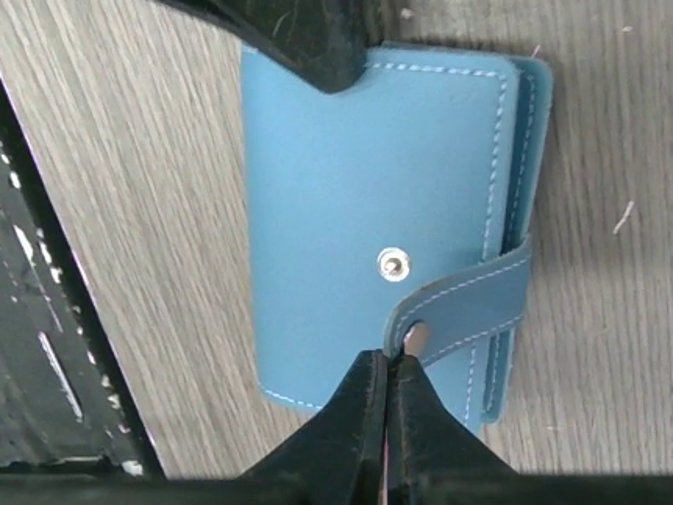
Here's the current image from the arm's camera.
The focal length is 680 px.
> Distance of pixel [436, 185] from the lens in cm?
The depth is 16.0 centimetres.
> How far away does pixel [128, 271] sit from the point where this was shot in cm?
Estimated at 23.1 centimetres.
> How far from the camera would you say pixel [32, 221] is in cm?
I'd say 23.5 centimetres.
